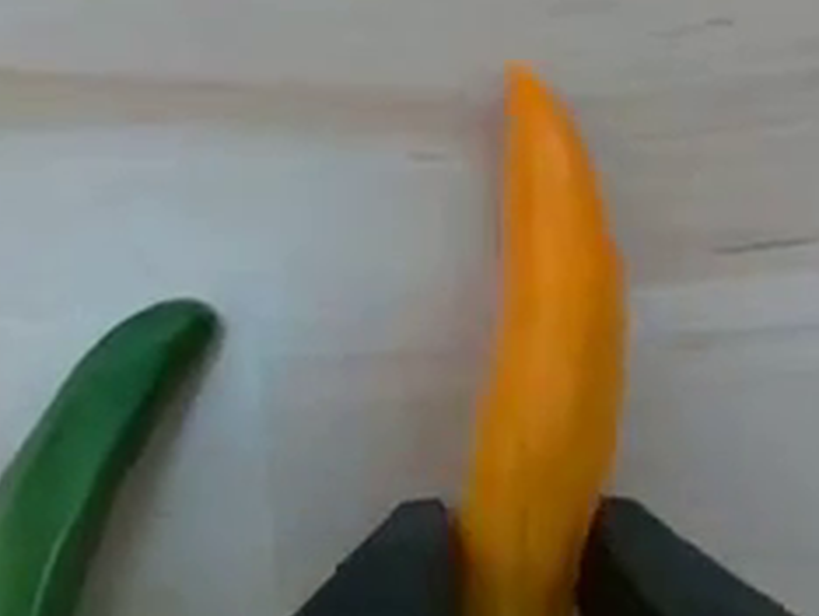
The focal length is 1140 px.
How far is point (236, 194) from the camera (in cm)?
11.5
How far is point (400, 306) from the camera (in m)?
0.114
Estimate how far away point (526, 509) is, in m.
0.100
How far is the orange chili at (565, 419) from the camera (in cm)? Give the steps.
Real span ≈ 1.2 cm
Opposite edges: (478, 409), (617, 425)
Apparent span = √((617 − 478)² + (425 − 409)²) = 140 px
Distance from the camera = focal length × real span / apparent span = 1140 × 1.2 / 140 = 9.8 cm
